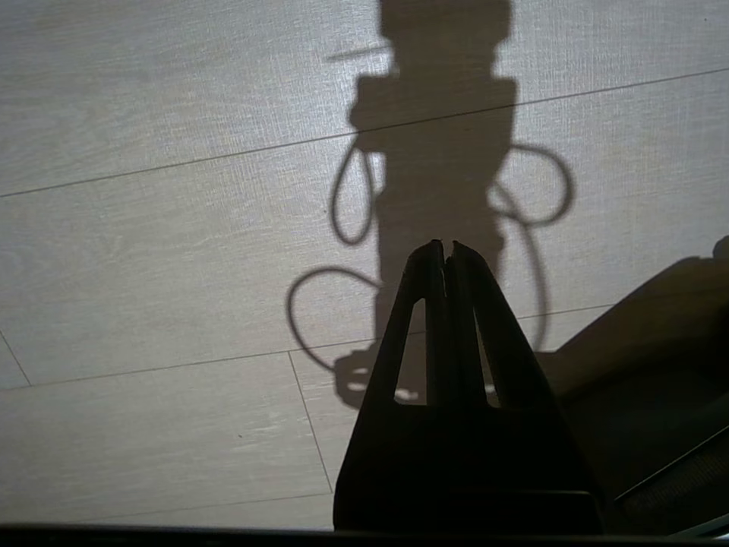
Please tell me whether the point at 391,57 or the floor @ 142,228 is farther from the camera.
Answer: It's the floor @ 142,228.
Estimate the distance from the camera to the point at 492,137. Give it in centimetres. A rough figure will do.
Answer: Around 41 cm.
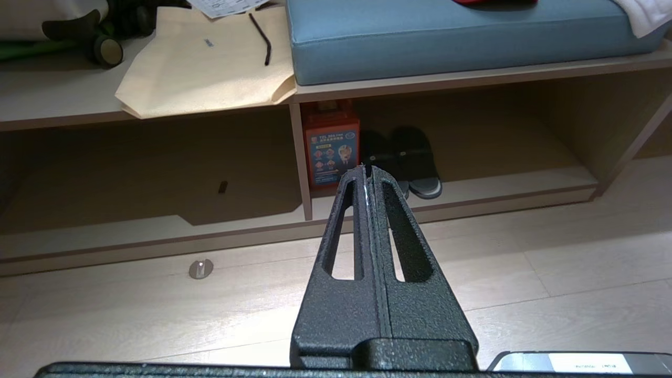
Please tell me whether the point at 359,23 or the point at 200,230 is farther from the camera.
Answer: It's the point at 200,230.
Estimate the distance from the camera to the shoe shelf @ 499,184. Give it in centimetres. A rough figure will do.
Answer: Around 92 cm.
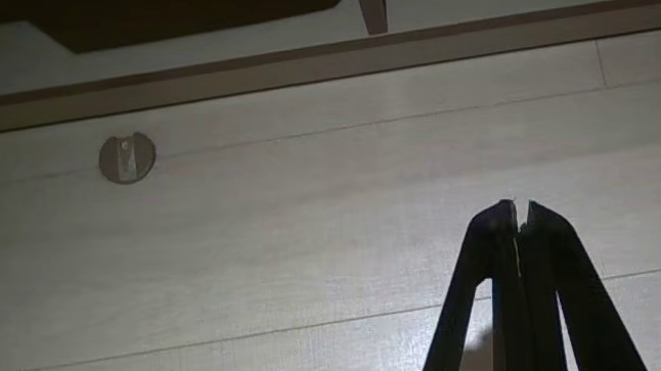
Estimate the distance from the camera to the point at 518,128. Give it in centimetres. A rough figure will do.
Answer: Around 67 cm.
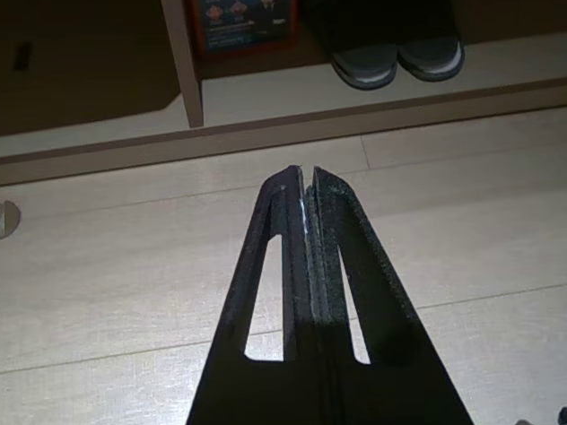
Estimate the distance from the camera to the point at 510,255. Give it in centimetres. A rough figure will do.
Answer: Around 76 cm.
